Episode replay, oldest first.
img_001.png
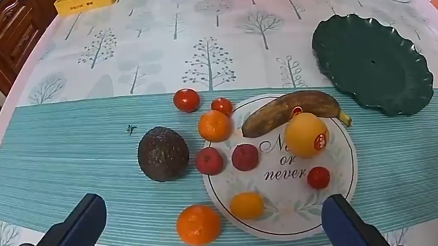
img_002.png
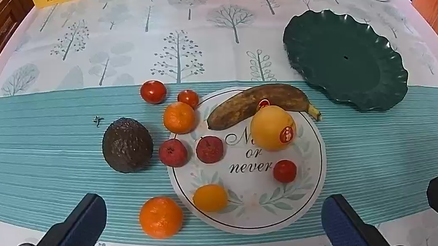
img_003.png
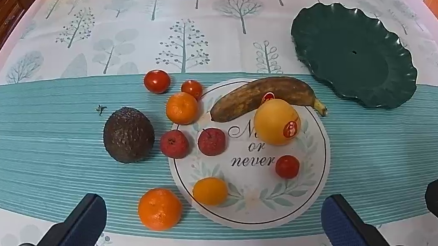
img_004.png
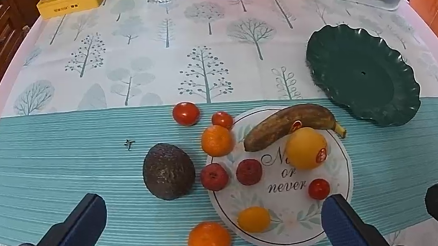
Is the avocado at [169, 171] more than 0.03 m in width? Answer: Yes.
